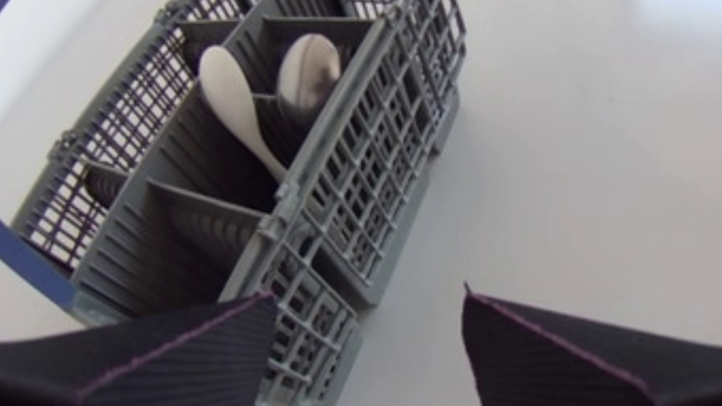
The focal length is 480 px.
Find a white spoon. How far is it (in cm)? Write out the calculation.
Location: (224, 83)
Edge pixels: (206, 50), (262, 162)
Size in pixels = √((262 − 206)² + (162 − 50)²) = 125 px
Actual size ≈ 5.5 cm
Depth = focal length × actual size / size in pixels = 480 × 5.5 / 125 = 21.1 cm
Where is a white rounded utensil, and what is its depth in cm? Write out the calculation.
Location: (308, 73)
Edge pixels: (284, 115), (329, 40)
Size in pixels = √((329 − 284)² + (115 − 40)²) = 87 px
Actual size ≈ 3.4 cm
Depth = focal length × actual size / size in pixels = 480 × 3.4 / 87 = 18.8 cm
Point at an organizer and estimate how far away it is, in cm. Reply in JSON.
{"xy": [162, 226], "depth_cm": 19.7}
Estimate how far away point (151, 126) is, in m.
0.27
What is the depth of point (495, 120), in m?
0.29
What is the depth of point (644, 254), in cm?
21.8
